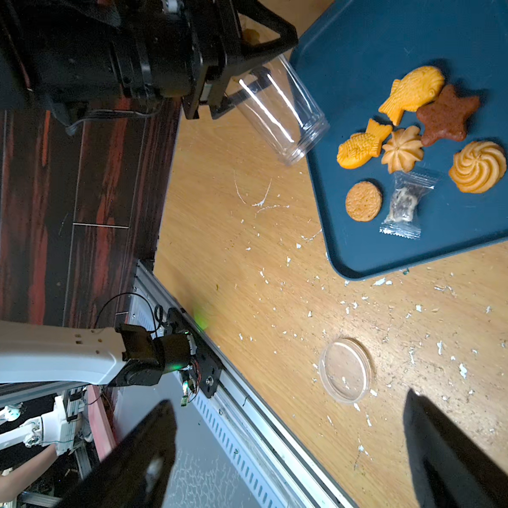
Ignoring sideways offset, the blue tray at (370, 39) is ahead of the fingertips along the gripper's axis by 0.323 meters.
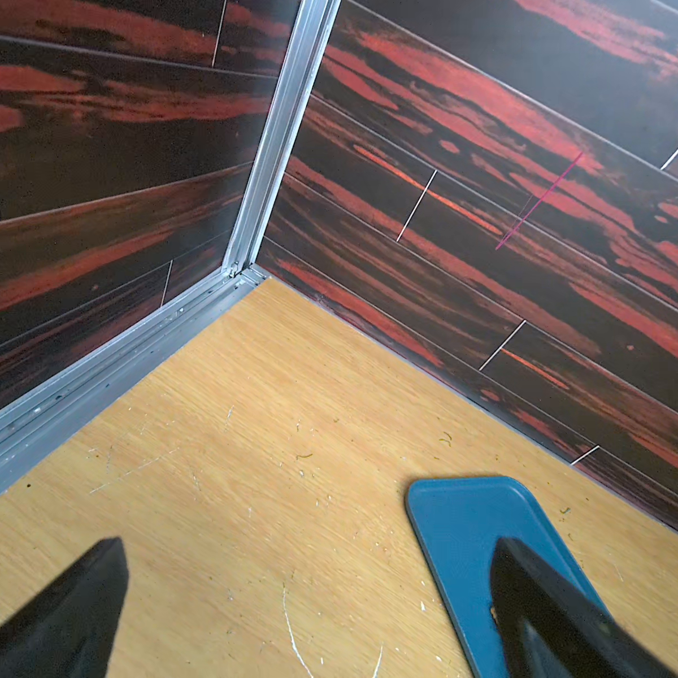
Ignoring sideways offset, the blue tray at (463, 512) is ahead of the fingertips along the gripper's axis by 0.264 meters.
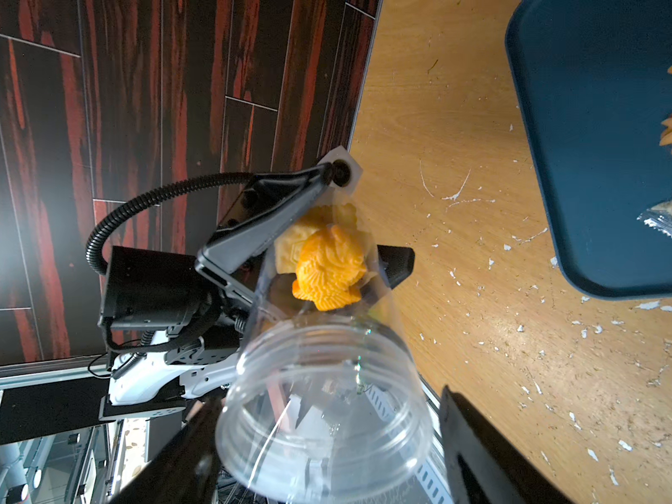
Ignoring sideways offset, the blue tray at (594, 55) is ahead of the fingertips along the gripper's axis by 0.249 meters.
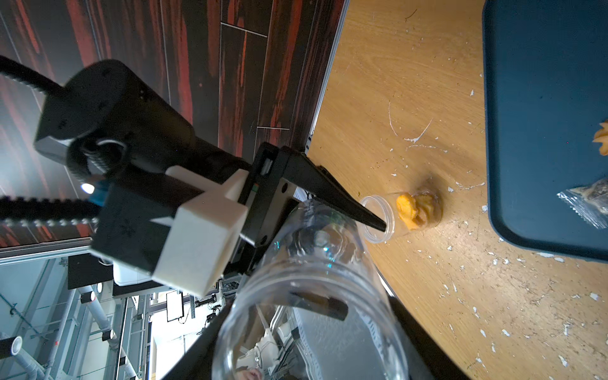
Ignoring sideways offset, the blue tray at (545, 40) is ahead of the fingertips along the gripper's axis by 0.213 meters.
